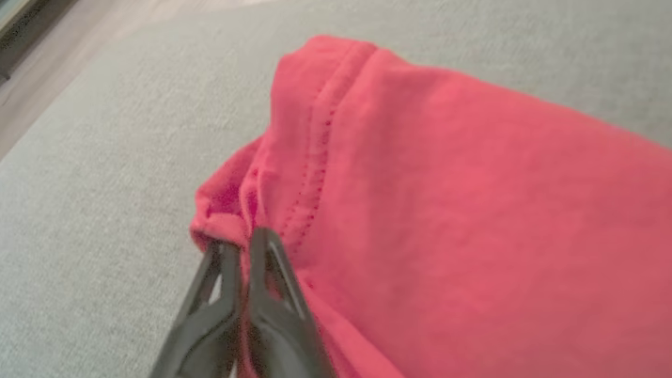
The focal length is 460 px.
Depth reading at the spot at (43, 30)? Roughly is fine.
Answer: 179 cm
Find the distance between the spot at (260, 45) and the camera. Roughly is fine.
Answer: 33 cm
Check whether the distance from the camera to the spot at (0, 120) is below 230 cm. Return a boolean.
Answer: True
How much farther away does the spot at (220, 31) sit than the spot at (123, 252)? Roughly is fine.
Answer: 14 cm
